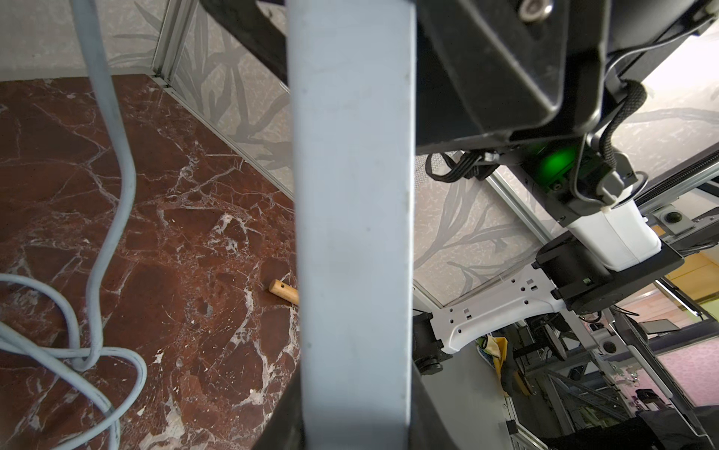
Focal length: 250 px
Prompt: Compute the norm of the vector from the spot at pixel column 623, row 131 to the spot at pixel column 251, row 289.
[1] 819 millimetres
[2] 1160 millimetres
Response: 1

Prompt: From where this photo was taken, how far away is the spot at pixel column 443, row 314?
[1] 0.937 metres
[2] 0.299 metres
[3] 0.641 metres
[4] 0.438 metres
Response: 4

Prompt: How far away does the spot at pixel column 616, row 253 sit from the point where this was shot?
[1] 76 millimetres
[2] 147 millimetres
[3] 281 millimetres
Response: 3

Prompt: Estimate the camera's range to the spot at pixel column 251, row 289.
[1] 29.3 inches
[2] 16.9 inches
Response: 2

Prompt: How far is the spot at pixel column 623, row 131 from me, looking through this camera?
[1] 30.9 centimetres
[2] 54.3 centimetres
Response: 2

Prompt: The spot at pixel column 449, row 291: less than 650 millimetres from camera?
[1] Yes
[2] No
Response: 2

